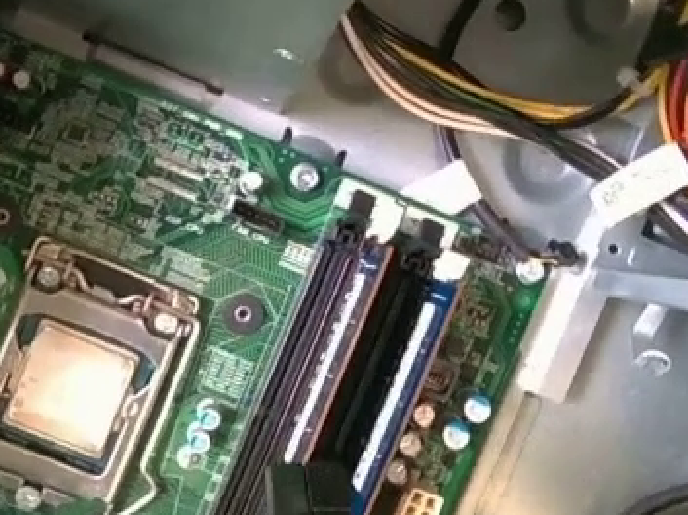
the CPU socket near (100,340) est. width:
51 mm
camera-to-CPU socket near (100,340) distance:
219 mm
